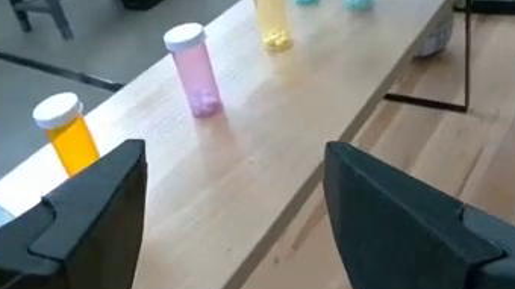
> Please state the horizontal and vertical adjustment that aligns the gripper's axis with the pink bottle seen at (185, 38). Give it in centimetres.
It's 2.0 centimetres left and 2.6 centimetres down in the gripper's frame.
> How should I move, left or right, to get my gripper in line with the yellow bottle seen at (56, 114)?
It's left for the yellow bottle seen at (56, 114).
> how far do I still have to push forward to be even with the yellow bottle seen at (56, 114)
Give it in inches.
5.9 inches from the fingertips.
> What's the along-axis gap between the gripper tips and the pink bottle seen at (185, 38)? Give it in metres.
About 0.205 metres along the axis.
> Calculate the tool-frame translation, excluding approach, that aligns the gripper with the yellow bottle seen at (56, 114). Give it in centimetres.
Go 9.0 centimetres left and 5.5 centimetres down.
